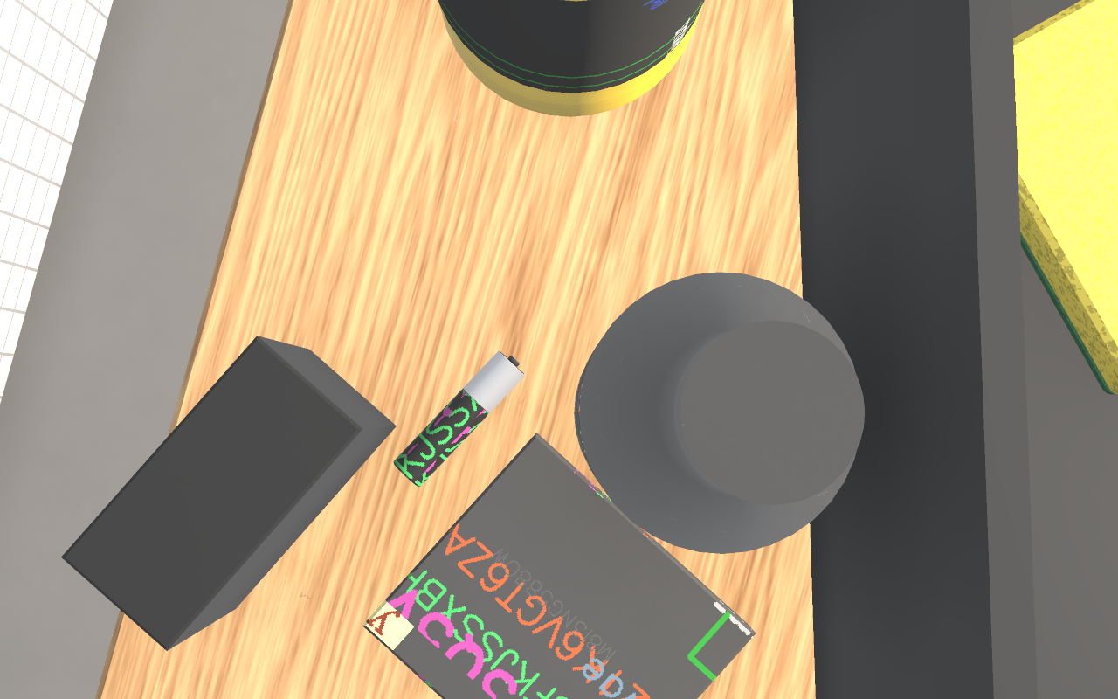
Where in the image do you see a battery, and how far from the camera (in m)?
(458, 418), 0.520 m

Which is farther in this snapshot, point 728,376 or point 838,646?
point 838,646

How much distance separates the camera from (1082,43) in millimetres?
503

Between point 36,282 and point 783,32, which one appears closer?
point 783,32

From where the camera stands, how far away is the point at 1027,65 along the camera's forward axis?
0.50 metres

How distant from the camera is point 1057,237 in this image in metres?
0.50

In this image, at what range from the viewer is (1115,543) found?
0.53 metres

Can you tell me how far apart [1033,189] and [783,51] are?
8.4 centimetres

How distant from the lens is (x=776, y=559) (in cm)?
52.9

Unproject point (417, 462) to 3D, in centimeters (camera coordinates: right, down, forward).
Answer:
(-4.0, 3.2, 52.0)

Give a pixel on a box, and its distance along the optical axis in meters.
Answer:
(229, 491), 0.435 meters

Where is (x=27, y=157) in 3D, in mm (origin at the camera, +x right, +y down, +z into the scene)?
(-367, -132, 1273)

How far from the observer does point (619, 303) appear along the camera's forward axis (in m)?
0.53

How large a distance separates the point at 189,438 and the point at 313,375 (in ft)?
0.13

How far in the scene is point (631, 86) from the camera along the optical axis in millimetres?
506

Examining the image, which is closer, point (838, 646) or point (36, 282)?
point (838, 646)

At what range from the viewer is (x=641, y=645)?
0.50 m

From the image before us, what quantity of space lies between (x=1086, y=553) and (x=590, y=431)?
0.20 metres

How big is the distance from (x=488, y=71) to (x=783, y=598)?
171 millimetres
